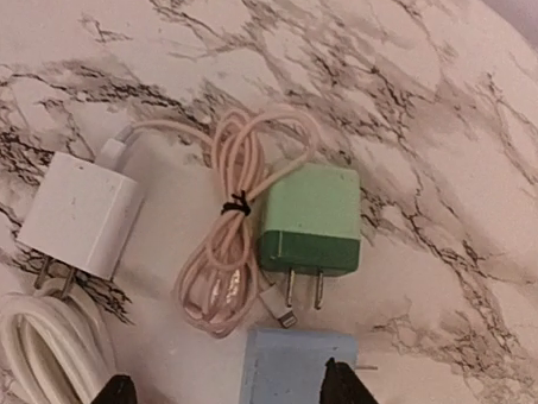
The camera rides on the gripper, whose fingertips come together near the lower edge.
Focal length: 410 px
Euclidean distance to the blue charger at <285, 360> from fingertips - 6.0 cm.
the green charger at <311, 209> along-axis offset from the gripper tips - 8.2 cm.
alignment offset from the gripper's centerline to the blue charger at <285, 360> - 2.6 cm right, then 3.6 cm down.
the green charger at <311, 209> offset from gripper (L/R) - 3.8 cm right.
